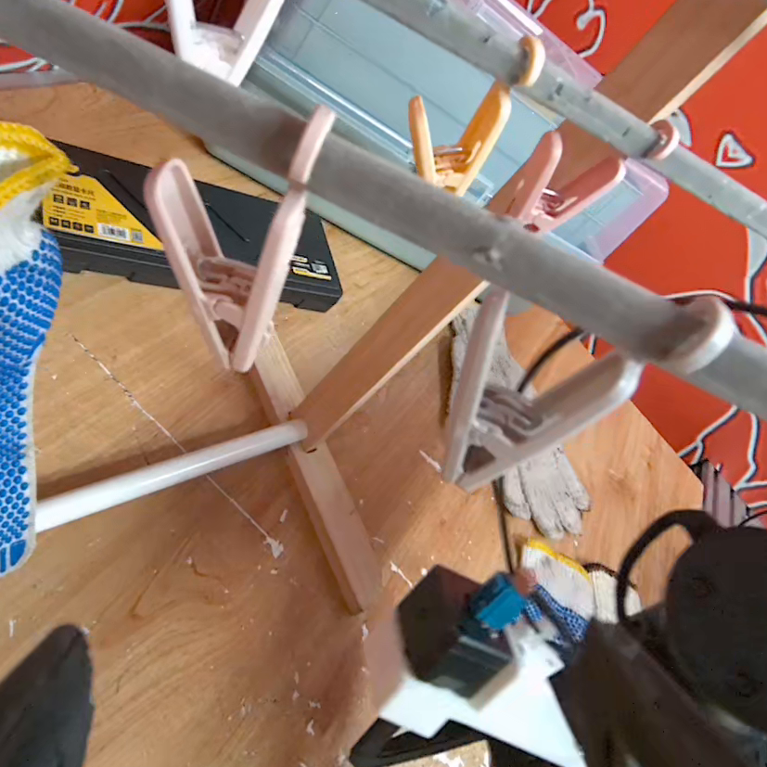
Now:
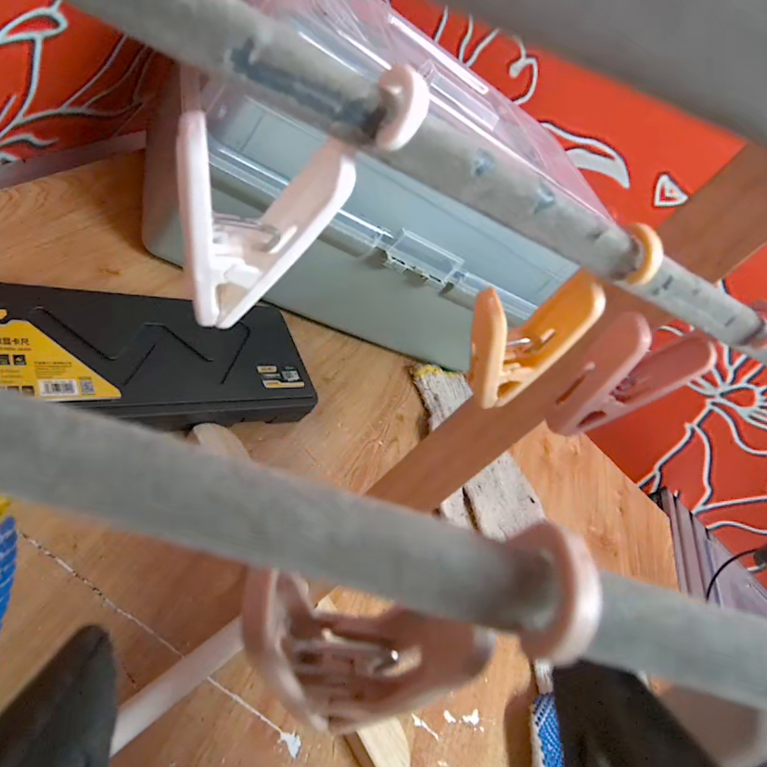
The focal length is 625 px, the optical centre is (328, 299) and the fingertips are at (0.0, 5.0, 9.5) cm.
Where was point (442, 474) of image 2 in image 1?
[419, 318]
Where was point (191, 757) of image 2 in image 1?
[188, 530]
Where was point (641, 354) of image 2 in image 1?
[554, 165]
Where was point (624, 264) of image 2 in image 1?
[517, 68]
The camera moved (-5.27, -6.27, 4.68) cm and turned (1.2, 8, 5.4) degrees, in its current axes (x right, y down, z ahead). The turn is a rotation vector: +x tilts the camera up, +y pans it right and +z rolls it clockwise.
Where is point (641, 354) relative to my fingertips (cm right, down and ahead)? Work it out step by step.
Same point in image 1: (554, 165)
Lens distortion: small
Without the rotation = (554, 165) rotated by (-1.2, -8, -5.4) degrees = (447, 168)
Parallax in x = 447 - 641 = -194 px
Pixels from centre = 447 - 328 = 119 px
Depth = (focal length · move right - pixels from centre · move ahead) / parallax = (625 · (-5.27) - 119 · 4.68) / (-194) = (-3293.75 - 556.92) / (-194) = -3850.67 / (-194) = 19.8 cm
Right of the camera = (x - centre x) · depth / focal length = (641 - 328) · 19.8 / 625 = 9.9 cm
Down from the camera = (y - centre y) · depth / focal length = (354 - 299) · 19.8 / 625 = 1.7 cm
Offset = (right, down, depth) - fingertips = (9.9, 1.7, 19.8) - (0.0, 5.0, 9.5) = (9.9, -3.3, 10.3) cm
Between the fingers? no
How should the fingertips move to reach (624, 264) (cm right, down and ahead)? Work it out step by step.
Same point in image 1: (517, 68)
Lens distortion: small
Without the rotation = (517, 68) rotated by (-1.2, -8, -5.4) degrees = (403, 77)
Parallax in x = 403 - 624 = -221 px
Pixels from centre = 403 - 328 = 75 px
Depth = (focal length · move right - pixels from centre · move ahead) / parallax = (625 · (-5.27) - 75 · 4.68) / (-221) = (-3293.75 - 351) / (-221) = -3644.75 / (-221) = 16.5 cm
Right of the camera = (x - centre x) · depth / focal length = (624 - 328) · 16.5 / 625 = 7.8 cm
Down from the camera = (y - centre y) · depth / focal length = (264 - 299) · 16.5 / 625 = -0.9 cm
Offset = (right, down, depth) - fingertips = (7.8, -0.9, 16.5) - (0.0, 5.0, 9.5) = (7.8, -5.9, 7.0) cm
Between the fingers? no
